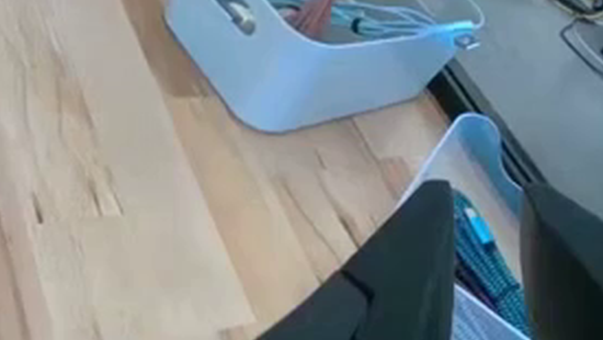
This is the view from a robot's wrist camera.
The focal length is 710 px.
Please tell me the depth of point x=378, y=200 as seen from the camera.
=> Around 45.1 cm.
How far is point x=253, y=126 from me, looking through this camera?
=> Around 44.5 cm.
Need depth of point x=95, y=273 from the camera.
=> Around 34.2 cm.
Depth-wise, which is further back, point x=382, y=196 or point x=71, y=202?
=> Point x=382, y=196.
